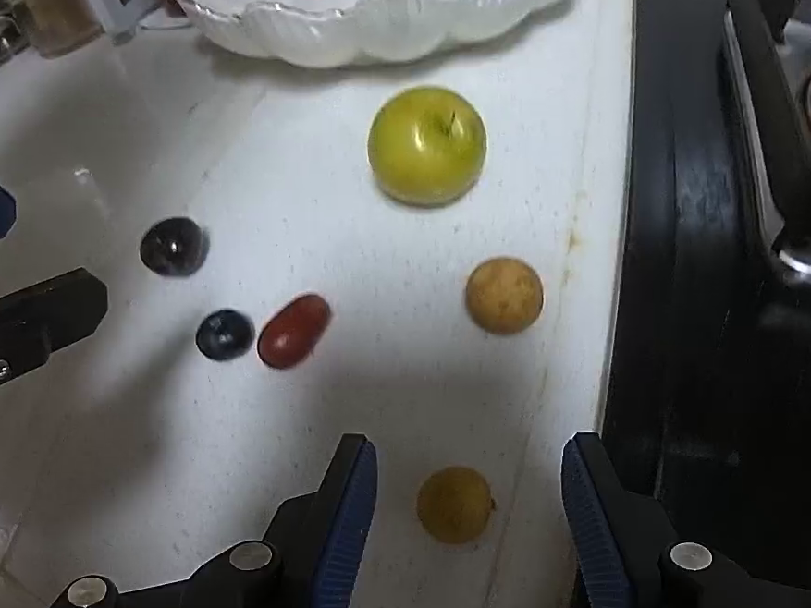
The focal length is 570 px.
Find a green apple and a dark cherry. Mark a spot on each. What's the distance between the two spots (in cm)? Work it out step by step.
Green apple: pixel (426, 145), depth: about 21.0 cm
Dark cherry: pixel (173, 246), depth: about 22.1 cm
Gap across the image: about 11.6 cm
Depth gap = 22.1 - 21.0 = 1.1 cm
Total distance = sqrt(gap across the image^2 + depth gap^2) = sqrt(11.6^2 + 1.1^2) = 11.7 cm
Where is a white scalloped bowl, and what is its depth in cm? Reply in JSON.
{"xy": [387, 37], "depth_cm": 25.3}
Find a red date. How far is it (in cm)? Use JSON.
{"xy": [293, 329], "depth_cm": 19.8}
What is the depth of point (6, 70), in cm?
43.9
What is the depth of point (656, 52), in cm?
29.1
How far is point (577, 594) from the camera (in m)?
0.148
